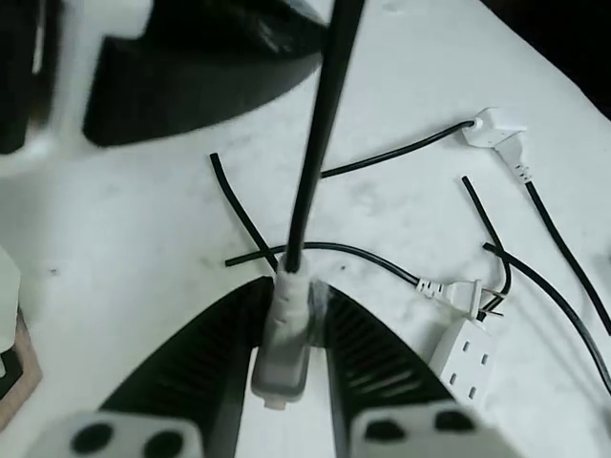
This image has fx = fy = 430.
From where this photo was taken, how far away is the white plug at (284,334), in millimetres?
121
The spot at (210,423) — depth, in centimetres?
7.8
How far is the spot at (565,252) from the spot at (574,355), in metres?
0.079
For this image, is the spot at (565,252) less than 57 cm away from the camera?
yes
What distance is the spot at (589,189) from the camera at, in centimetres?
36.5
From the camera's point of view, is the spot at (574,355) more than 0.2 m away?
yes
